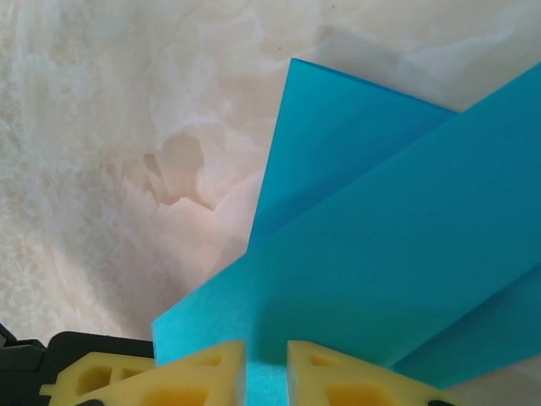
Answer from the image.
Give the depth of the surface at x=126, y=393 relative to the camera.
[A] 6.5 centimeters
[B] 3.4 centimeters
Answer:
[A] 6.5 centimeters
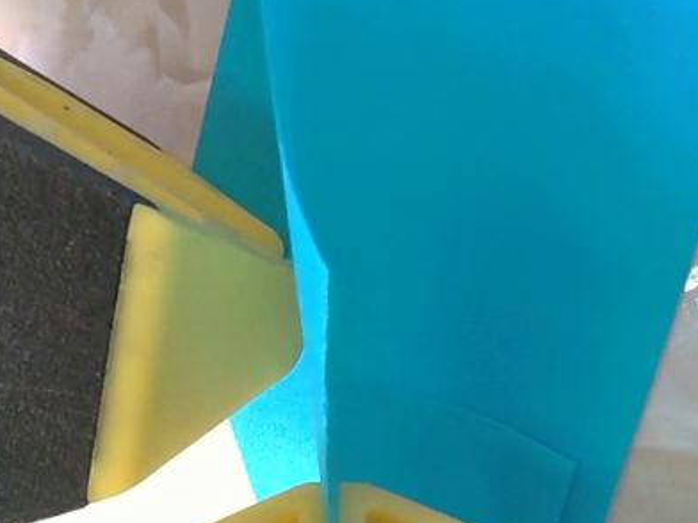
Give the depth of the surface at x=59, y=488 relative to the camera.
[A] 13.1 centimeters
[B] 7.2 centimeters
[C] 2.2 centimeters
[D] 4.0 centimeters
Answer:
[B] 7.2 centimeters
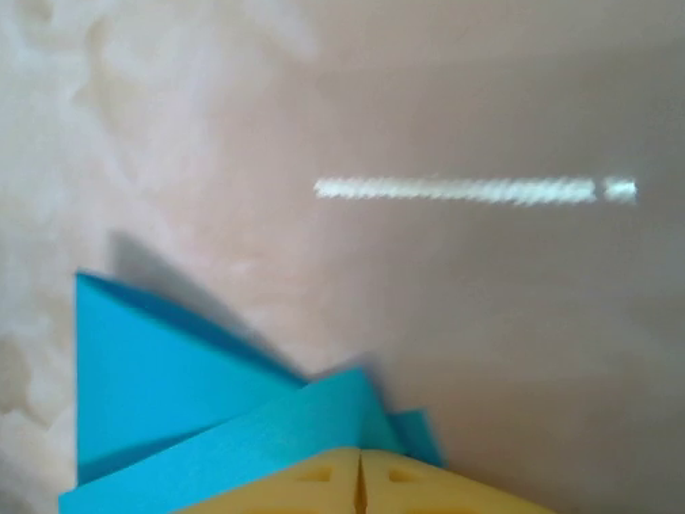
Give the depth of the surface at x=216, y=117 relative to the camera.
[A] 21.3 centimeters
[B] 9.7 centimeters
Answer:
[B] 9.7 centimeters
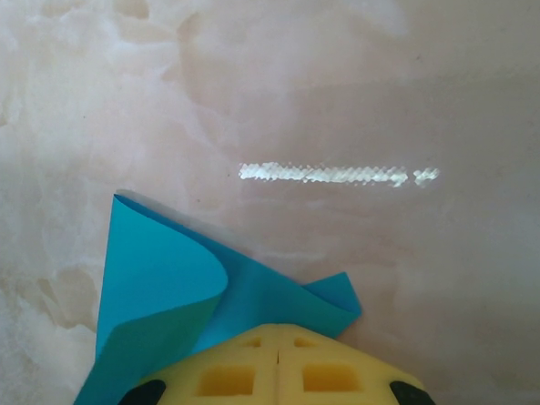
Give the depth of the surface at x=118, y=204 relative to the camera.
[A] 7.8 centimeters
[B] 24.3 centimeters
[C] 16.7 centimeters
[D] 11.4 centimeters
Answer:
[D] 11.4 centimeters
